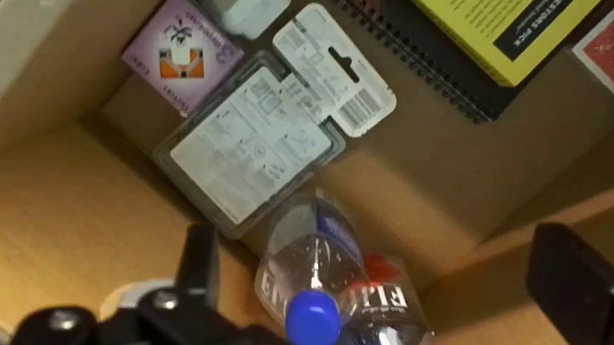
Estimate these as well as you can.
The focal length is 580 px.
checking depth order, the notebook located at x=393, y=9 or the spot at x=7, y=246 nearer the camera? Answer in JSON.

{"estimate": "spot at x=7, y=246"}

Where along the depth axis is the blue-capped bottle located at x=308, y=267, counting from the camera, in m? Answer in JSON.

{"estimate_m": 0.343}

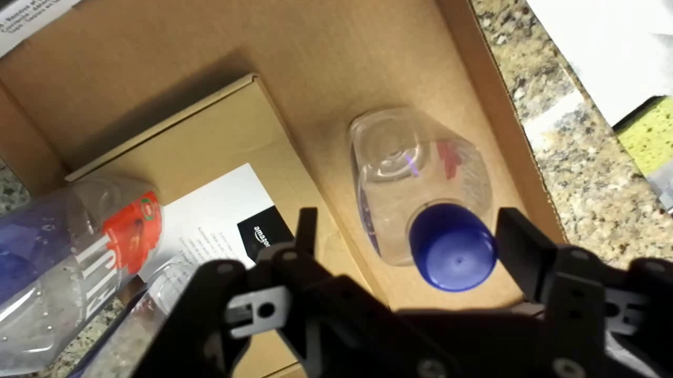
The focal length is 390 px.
Where along the depth axis is the spot at x=585, y=175, counting from the camera, in m? Answer in JSON.

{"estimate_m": 0.322}

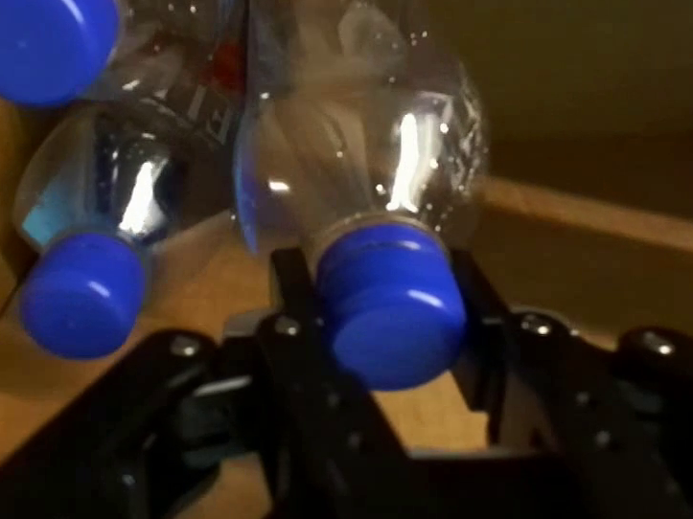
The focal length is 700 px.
Where along the depth axis is the spot at x=302, y=224, counting from the camera, in m? Answer in JSON.

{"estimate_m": 0.175}

